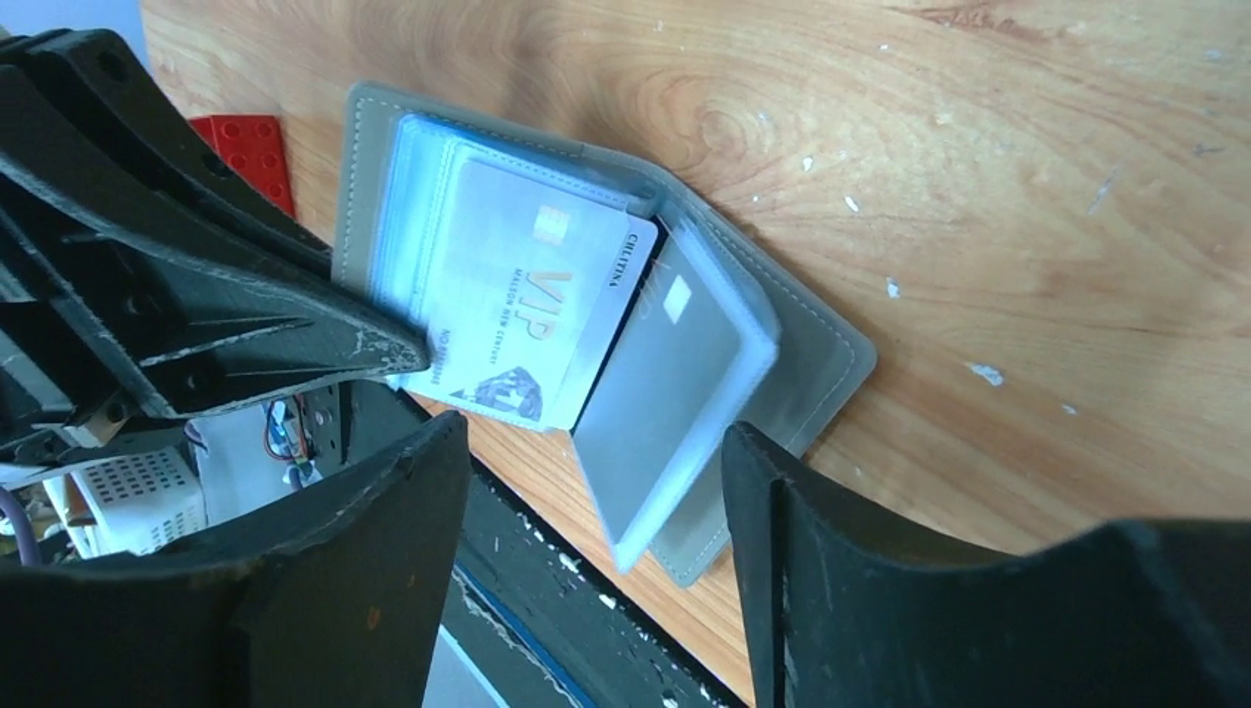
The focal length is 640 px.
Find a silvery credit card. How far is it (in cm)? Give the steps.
Location: (531, 272)
Edge pixels: (425, 267), (612, 335)
Apparent size = sqrt((612 - 425)^2 + (335 - 267)^2) = 199 px
True size: about 5.7 cm
Distance from the camera = focal length * true size / apparent size = 640 * 5.7 / 199 = 18.3 cm
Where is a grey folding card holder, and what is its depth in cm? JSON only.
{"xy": [826, 357], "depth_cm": 15.2}
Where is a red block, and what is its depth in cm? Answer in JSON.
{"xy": [241, 136], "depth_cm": 33.6}
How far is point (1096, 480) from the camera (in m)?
0.122
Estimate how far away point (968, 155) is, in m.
0.124
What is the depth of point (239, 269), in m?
0.172
